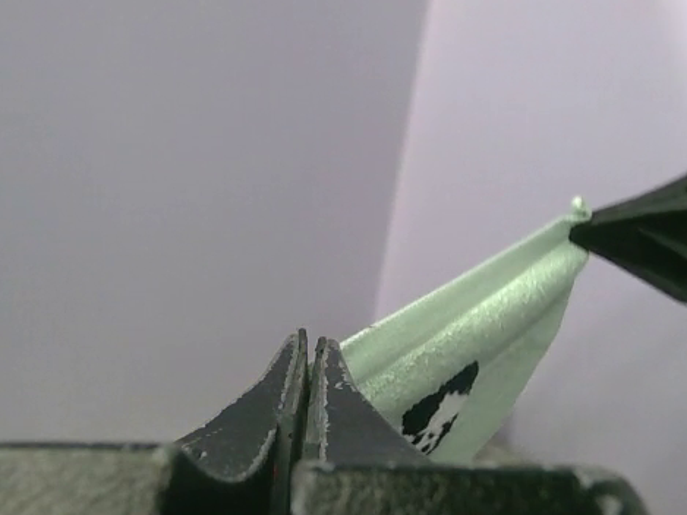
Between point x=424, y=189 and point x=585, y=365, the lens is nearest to point x=585, y=365.
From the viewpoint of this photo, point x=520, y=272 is 11.3 in away.
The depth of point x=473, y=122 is 36.4 in.
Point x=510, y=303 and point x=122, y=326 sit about 24.8 in from each other.
